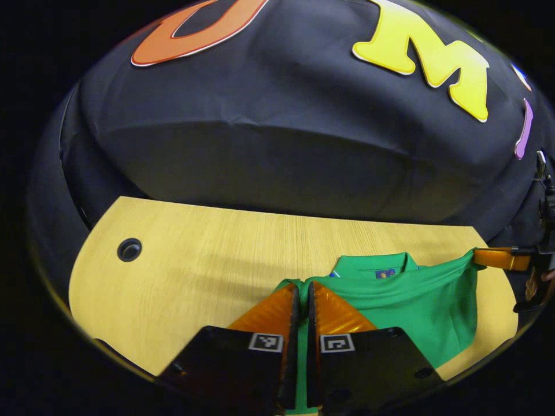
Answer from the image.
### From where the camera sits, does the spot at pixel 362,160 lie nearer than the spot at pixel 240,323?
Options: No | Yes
No

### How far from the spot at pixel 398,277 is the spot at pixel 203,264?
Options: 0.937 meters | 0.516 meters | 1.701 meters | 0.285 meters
0.285 meters

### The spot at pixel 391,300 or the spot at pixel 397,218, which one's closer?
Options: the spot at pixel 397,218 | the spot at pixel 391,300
the spot at pixel 391,300

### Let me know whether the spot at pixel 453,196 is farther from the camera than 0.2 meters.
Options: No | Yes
Yes

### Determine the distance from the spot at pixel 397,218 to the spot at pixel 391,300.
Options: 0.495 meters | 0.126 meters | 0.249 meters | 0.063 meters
0.249 meters

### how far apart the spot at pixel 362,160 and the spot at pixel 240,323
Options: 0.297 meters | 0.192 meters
0.297 meters

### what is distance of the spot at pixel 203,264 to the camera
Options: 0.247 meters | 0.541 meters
0.247 meters

